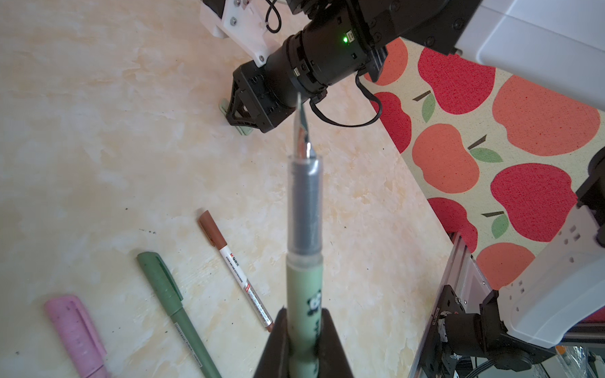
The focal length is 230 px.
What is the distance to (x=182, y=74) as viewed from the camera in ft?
1.017

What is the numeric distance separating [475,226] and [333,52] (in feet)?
2.138

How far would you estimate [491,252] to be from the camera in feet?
2.035

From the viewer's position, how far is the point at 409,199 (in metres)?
0.557

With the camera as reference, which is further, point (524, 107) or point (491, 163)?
point (491, 163)

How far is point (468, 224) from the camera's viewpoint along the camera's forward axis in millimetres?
634

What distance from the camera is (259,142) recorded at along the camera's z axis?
0.345 meters

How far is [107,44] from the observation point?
265mm

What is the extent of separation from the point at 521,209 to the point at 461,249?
0.522 ft

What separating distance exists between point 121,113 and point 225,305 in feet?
0.730

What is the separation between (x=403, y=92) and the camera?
2.083ft

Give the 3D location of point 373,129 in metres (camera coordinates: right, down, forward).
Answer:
(0.181, -0.144, 0.584)

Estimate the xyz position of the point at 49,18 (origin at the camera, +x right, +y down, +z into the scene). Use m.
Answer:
(-0.267, -0.168, 0.239)

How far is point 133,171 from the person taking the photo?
23.3 centimetres

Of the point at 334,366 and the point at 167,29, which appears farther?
the point at 167,29

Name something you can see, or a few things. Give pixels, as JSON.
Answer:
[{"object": "pale sage pen", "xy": [304, 271]}]

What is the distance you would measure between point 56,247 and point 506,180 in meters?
0.785
